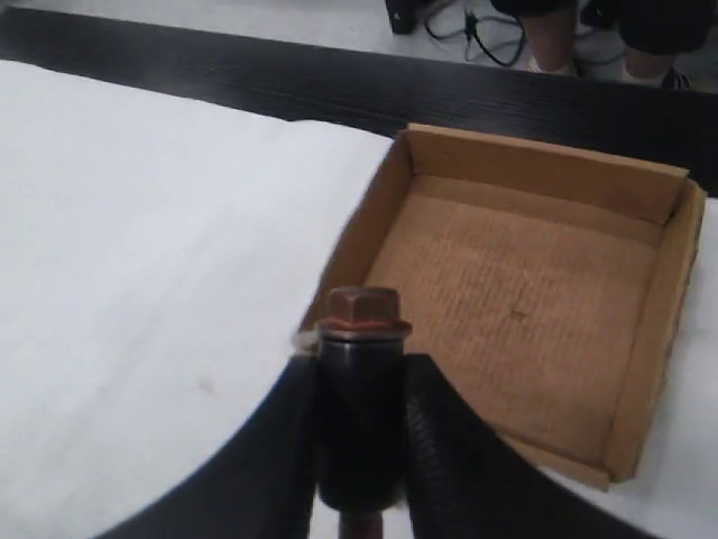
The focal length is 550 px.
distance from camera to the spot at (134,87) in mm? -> 448 mm.
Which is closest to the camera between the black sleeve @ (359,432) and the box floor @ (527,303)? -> The black sleeve.
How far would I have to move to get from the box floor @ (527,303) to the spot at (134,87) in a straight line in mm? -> 353 mm.
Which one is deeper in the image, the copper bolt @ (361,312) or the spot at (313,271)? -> The spot at (313,271).
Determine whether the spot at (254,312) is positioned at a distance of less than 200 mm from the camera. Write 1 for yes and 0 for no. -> 0
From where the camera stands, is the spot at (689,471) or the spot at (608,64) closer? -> The spot at (689,471).
